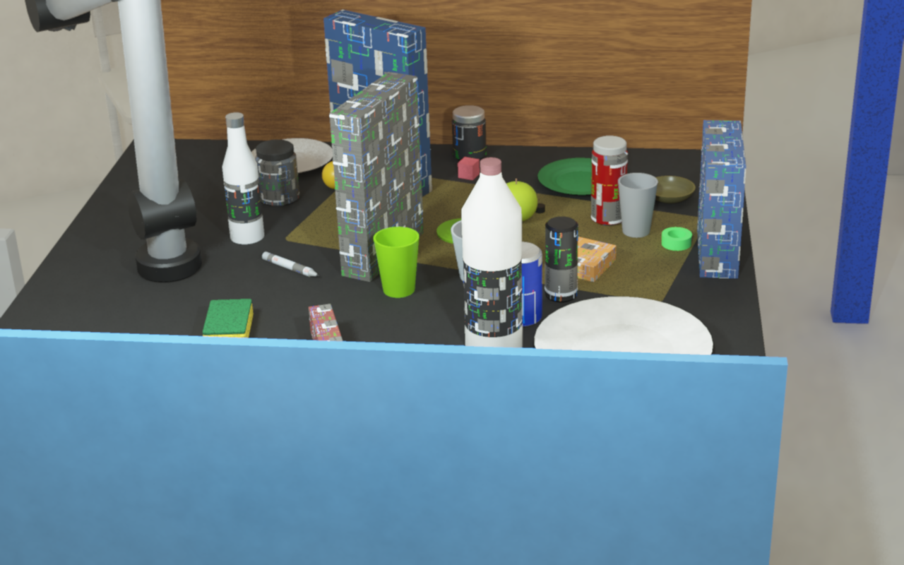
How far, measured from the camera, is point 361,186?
242.3 centimetres

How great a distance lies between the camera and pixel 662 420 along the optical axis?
6.977ft

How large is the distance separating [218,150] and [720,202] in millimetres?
1083

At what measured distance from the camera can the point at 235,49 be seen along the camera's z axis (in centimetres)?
305.1

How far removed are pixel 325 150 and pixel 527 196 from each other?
1.651ft

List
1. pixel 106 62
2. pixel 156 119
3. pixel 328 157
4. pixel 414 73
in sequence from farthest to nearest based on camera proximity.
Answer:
pixel 106 62 → pixel 328 157 → pixel 414 73 → pixel 156 119

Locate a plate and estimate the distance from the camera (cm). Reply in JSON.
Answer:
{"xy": [568, 176], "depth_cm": 284.0}

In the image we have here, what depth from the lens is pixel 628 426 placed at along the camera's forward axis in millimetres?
2138

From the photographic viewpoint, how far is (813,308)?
13.384 feet

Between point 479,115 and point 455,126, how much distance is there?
0.051 meters

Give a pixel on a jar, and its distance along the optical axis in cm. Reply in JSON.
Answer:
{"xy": [469, 133], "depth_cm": 288.4}

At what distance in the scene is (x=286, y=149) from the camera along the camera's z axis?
2734 millimetres

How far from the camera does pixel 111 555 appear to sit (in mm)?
2370

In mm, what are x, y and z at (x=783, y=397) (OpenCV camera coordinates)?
(462, 160, 2085)

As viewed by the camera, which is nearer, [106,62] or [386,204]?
[386,204]

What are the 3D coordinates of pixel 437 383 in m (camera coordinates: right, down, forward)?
(-0.021, 0.144, 2.140)

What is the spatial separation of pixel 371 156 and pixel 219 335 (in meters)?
0.379

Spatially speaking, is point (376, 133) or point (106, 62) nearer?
point (376, 133)

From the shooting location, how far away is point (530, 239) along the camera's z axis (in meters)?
2.625
